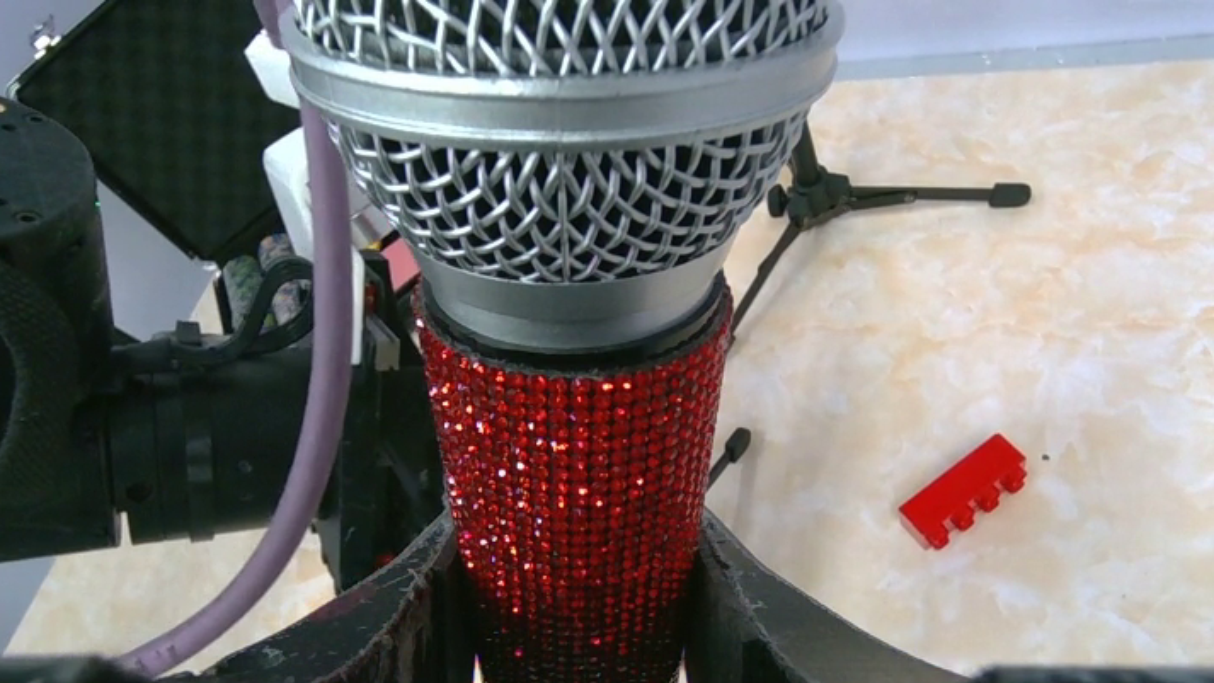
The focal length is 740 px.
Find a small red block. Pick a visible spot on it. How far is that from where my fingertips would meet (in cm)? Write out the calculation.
Where the fingertips would meet: at (585, 515), depth ≈ 14.9 cm
Small red block: at (967, 489), depth ≈ 36.8 cm
Forward = object depth - fingertip depth = 36.8 - 14.9 = 21.9 cm
Right of the fingertips ≈ 18.6 cm
Down from the fingertips ≈ 1.8 cm
Distance = sqrt(forward^2 + right^2 + down^2) = sqrt(21.9^2 + 18.6^2 + 1.8^2) = 28.8 cm
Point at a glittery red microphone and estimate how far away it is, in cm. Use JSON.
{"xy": [566, 132], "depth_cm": 5.7}
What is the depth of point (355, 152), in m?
0.065
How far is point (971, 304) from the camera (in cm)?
43.8
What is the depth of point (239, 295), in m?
0.680
